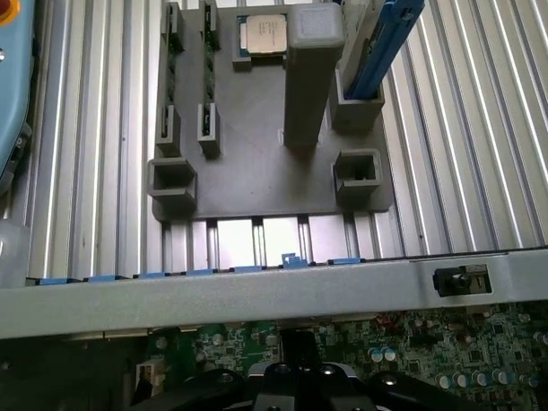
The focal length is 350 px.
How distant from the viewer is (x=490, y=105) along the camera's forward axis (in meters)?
0.338

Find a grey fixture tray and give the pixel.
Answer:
(255,183)

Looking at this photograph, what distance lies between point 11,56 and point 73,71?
0.052 metres

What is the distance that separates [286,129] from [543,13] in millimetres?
311

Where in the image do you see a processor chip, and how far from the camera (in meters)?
[262,33], 0.334 meters

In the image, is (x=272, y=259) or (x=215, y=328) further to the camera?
(x=272, y=259)

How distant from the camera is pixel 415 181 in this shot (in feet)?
1.040

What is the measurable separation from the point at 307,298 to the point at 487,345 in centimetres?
21.1

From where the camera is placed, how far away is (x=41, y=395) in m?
0.153

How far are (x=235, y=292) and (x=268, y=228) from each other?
18.4 cm

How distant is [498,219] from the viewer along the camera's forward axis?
1.002ft

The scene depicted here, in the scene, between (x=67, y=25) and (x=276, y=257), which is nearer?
(x=276, y=257)

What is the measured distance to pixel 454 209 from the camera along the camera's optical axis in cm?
30.9

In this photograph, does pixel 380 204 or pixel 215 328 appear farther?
pixel 380 204

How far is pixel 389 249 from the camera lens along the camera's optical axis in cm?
29.9

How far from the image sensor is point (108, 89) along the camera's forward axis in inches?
13.53

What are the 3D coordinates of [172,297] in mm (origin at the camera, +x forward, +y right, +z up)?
(120, -35, -32)

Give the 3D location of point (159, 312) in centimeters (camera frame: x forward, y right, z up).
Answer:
(11.9, -3.9, -3.6)

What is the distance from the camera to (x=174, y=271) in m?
0.294
